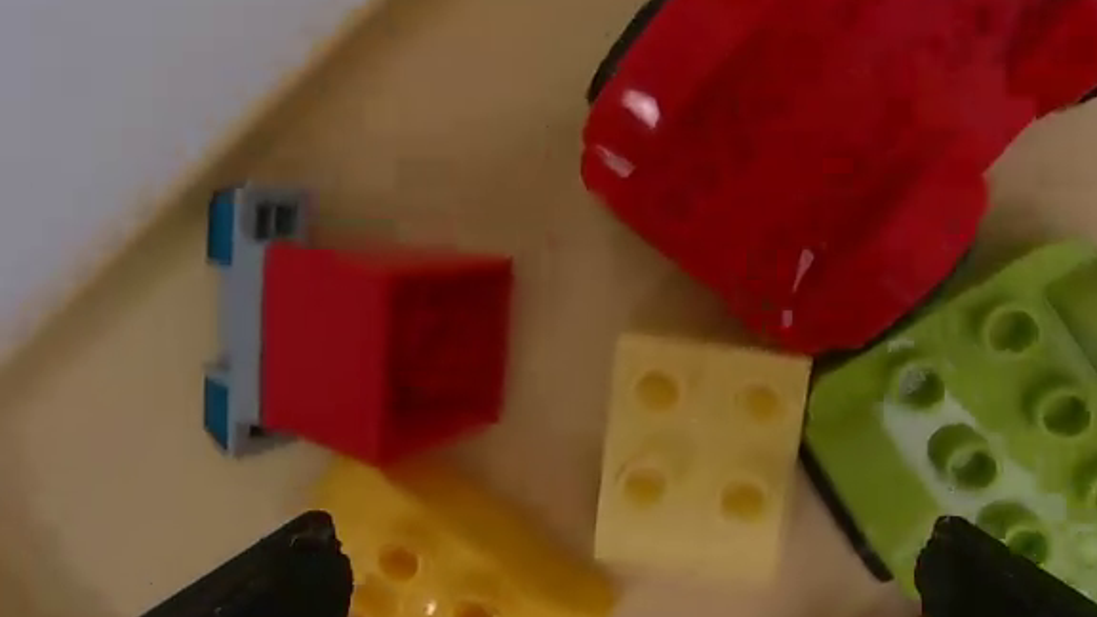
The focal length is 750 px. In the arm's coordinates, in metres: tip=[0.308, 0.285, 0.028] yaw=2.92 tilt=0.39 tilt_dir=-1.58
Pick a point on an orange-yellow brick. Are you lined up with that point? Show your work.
Orange-yellow brick: pixel (463, 593)
Spot straight below the gripper: (646, 472)
Gap right in the image ≈ -0.034 m
Gap up in the image ≈ -0.023 m
Image right, in the arm's axes = (cos(yaw), sin(yaw)) = (cos(2.92), sin(2.92)) = (-0.976, 0.220)
Image up, in the arm's axes = (-sin(yaw), cos(yaw)) = (-0.220, -0.976)
Move = gap right × image right + gap up × image up = -0.034 × (-0.976, 0.220) + (-0.023) × (-0.220, -0.976) = (0.038, 0.015) m
Target = tip + move = (0.308, 0.285) + (0.038, 0.015) = (0.346, 0.300) m
Length of the move = √(0.038² + 0.015²) = 0.041 m
Lined up (within 0.02 m)? 0.041 ≥ 0.02, so no
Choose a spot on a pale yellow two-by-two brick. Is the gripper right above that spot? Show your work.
Pale yellow two-by-two brick: pixel (701, 456)
Spot straight below the gripper: (646, 472)
Gap right in the image ≈ 0.010 m
Gap up in the image ≈ 0.003 m
Image right, in the arm's axes = (cos(yaw), sin(yaw)) = (cos(2.92), sin(2.92)) = (-0.976, 0.220)
Image up, in the arm's axes = (-sin(yaw), cos(yaw)) = (-0.220, -0.976)
Move = gap right × image right + gap up × image up = 0.010 × (-0.976, 0.220) + 0.003 × (-0.220, -0.976) = (-0.010, -0.001) m
Target = tip + move = (0.308, 0.285) + (-0.010, -0.001) = (0.298, 0.284) m
Length of the move = √((-0.010)² + (-0.001)²) = 0.010 m
Lined up (within 0.02 m)? 0.010 < 0.02, so yes
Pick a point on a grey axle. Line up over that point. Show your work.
Grey axle: pixel (246, 322)
Spot straight below the gripper: (646, 472)
Gap right in the image ≈ -0.072 m
Gap up in the image ≈ 0.026 m
Image right, in the arm's axes = (cos(yaw), sin(yaw)) = (cos(2.92), sin(2.92)) = (-0.976, 0.220)
Image up, in the arm's axes = (-sin(yaw), cos(yaw)) = (-0.220, -0.976)
Move = gap right × image right + gap up × image up = -0.072 × (-0.976, 0.220) + 0.026 × (-0.220, -0.976) = (0.065, -0.041) m
Target = tip + move = (0.308, 0.285) + (0.065, -0.041) = (0.373, 0.244) m
Length of the move = √(0.065² + (-0.041)²) = 0.077 m
Already lined up (within 0.02 m)? 0.077 ≥ 0.02, so no
